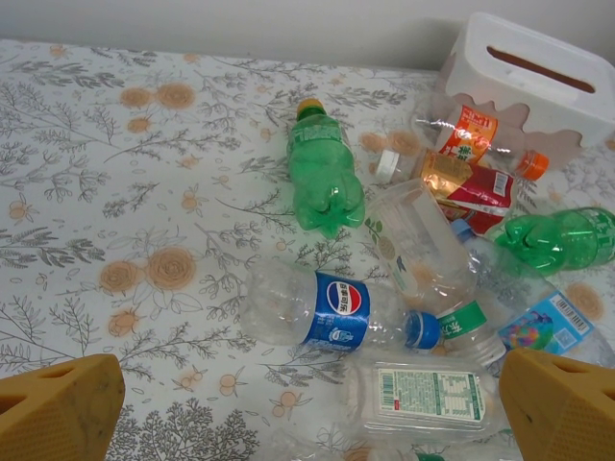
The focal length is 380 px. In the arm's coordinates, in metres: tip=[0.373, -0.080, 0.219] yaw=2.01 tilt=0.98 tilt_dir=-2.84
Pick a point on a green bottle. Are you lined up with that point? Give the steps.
Green bottle: at (330, 199)
Where the gripper would land if it went straight down: (255, 423)
Gap right in the image ≈ 0.048 m
Gap up in the image ≈ 0.162 m
Image right, in the arm's axes = (cos(yaw), sin(yaw)) = (cos(2.01), sin(2.01)) = (-0.425, 0.905)
Image up, in the arm's axes = (-sin(yaw), cos(yaw)) = (-0.905, -0.425)
Move = gap right · image right + gap up · image up = 0.048 · (-0.425, 0.905) + 0.162 · (-0.905, -0.425) = (-0.167, -0.025) m
Goal = tip + move = (0.373, -0.080) + (-0.167, -0.025) = (0.206, -0.105) m
Length of the move = √((-0.167)² + (-0.025)²) = 0.169 m
Lined up (within 0.02 m)? 0.169 ≥ 0.02, so no
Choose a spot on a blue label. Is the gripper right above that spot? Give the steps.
Blue label: at (340, 321)
Where the gripper would land if it went straight down: (255, 423)
Gap right in the image ≈ 0.053 m
Gap up in the image ≈ 0.063 m
Image right, in the arm's axes = (cos(yaw), sin(yaw)) = (cos(2.01), sin(2.01)) = (-0.425, 0.905)
Image up, in the arm's axes = (-sin(yaw), cos(yaw)) = (-0.905, -0.425)
Move = gap right · image right + gap up · image up = 0.053 · (-0.425, 0.905) + 0.063 · (-0.905, -0.425) = (-0.080, 0.021) m
Goal = tip + move = (0.373, -0.080) + (-0.080, 0.021) = (0.293, -0.059) m
Length of the move = √((-0.080)² + 0.021²) = 0.083 m
Lined up (within 0.02 m)? 0.083 ≥ 0.02, so no
